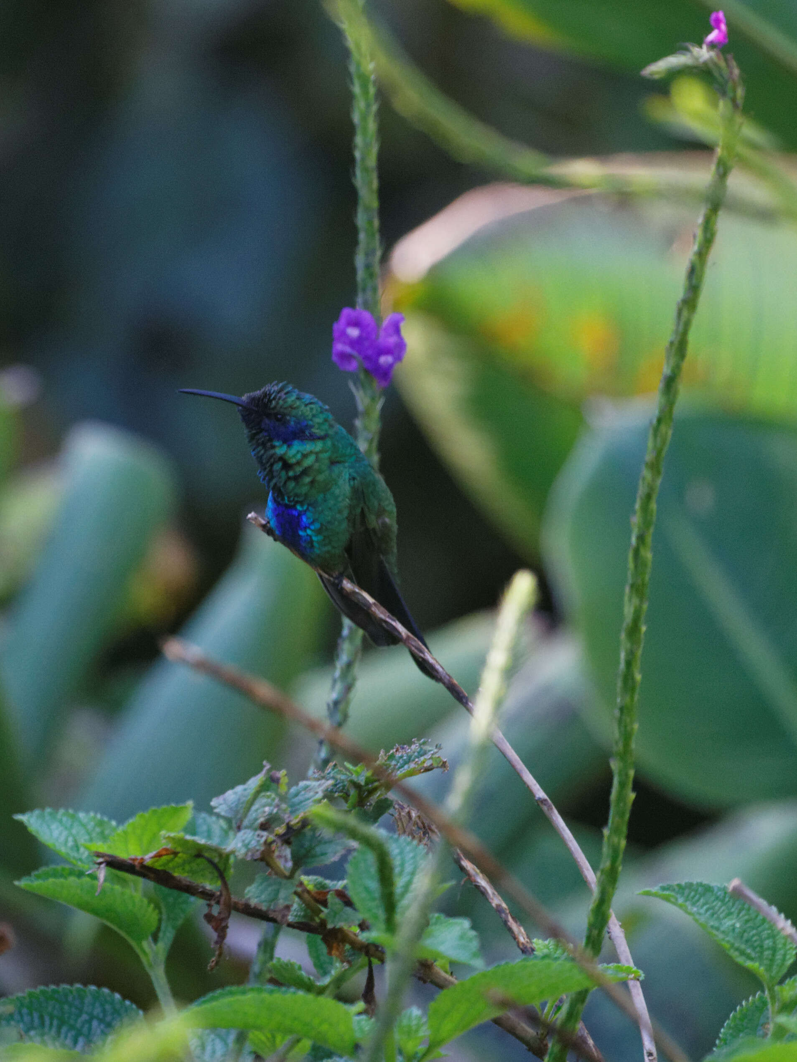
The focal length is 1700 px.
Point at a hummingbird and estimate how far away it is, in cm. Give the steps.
Pixel: (324, 500)
Opposite edges: (260, 390), (426, 672)
Span in the image = √((426 - 260)² + (672 - 390)²) = 327 px
Real span ≈ 10.3 cm
Distance = focal length · real span / span in the image = 1700 · 10.3 / 327 = 53.5 cm
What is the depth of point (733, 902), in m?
0.46
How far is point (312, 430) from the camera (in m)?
0.53
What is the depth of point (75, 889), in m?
0.44
